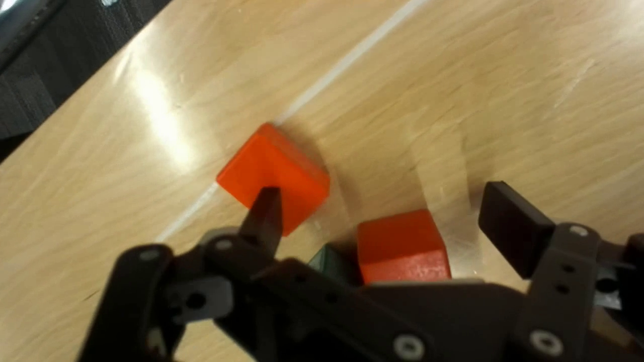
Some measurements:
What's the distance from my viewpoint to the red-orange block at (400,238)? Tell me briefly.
15.2 cm.
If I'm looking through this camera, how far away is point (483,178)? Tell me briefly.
Point (483,178) sits about 16.0 cm away.
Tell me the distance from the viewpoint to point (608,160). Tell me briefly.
It's about 15.3 cm away.
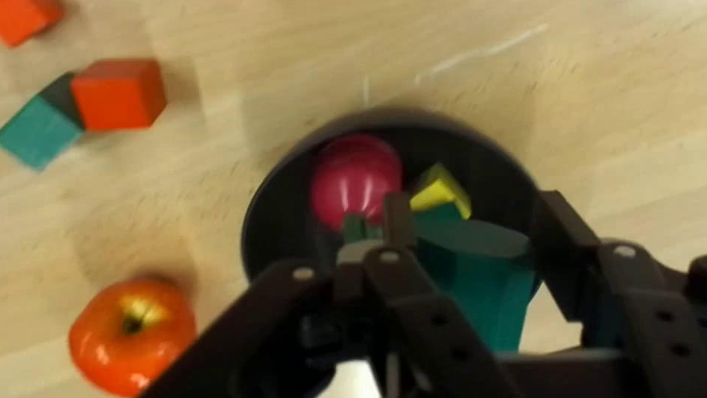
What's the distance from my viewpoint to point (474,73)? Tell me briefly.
31.4 cm.
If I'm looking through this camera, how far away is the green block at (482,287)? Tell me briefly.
The green block at (482,287) sits about 15.5 cm away.
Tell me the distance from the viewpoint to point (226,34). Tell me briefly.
It's about 30.7 cm away.
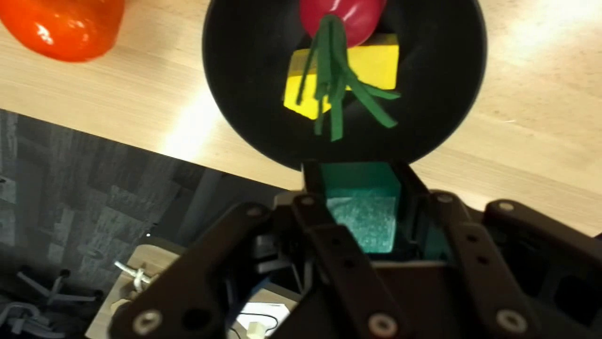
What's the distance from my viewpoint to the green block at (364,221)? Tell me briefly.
15.0 cm.
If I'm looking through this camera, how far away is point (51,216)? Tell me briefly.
Point (51,216) sits about 183.7 cm away.
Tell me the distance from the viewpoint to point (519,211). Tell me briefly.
It's about 11.8 cm away.
